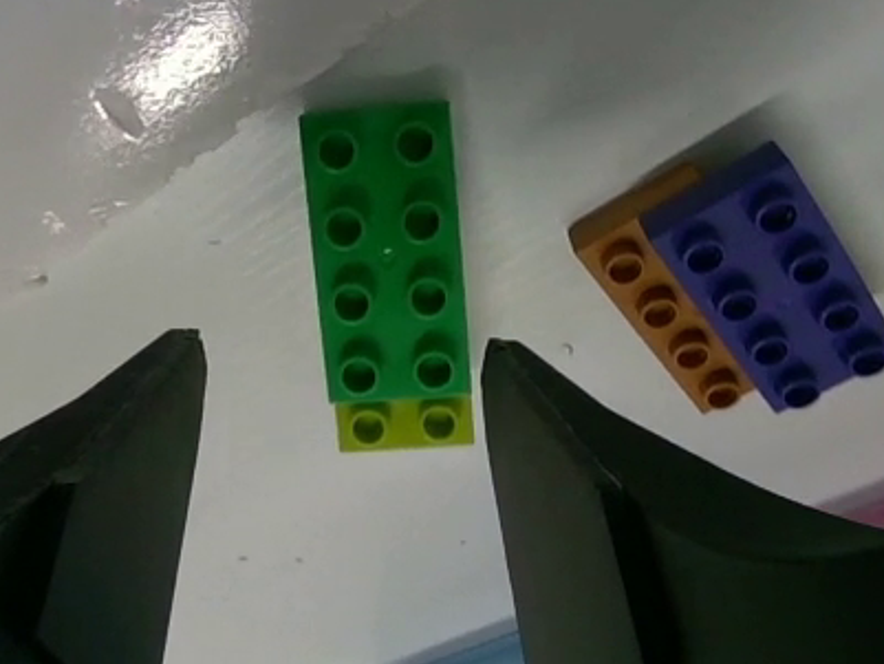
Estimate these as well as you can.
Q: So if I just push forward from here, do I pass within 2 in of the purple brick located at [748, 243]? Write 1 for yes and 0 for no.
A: 0
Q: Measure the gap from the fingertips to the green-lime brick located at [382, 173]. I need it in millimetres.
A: 46
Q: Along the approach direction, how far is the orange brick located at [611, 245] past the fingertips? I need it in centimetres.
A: 4.1
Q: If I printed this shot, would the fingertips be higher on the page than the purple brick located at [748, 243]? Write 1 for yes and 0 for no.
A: 0
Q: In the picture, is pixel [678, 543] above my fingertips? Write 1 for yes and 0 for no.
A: 0
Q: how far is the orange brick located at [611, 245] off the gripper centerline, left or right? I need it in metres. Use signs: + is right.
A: 0.061
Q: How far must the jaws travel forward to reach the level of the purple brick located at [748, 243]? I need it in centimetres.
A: 3.4
